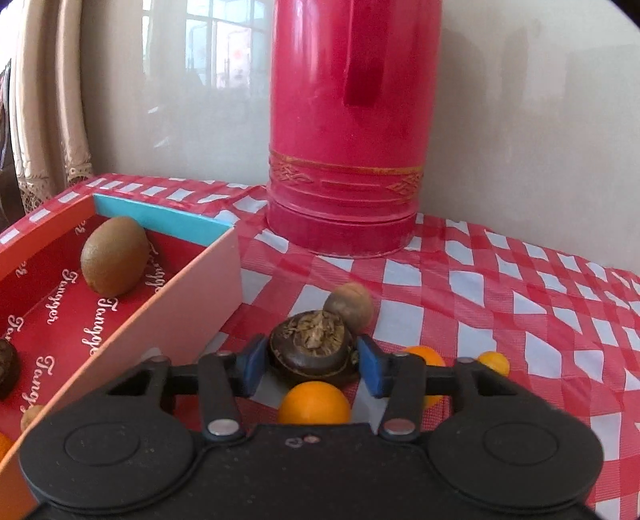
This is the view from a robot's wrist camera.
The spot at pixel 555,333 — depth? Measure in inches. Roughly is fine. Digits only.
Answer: 7
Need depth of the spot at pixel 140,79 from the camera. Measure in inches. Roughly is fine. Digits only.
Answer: 14
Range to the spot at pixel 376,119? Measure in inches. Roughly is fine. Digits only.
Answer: 7
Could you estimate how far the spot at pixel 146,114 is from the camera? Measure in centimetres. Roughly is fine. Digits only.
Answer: 40
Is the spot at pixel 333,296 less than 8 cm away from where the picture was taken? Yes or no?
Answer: No
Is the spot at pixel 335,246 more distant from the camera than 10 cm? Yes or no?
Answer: Yes
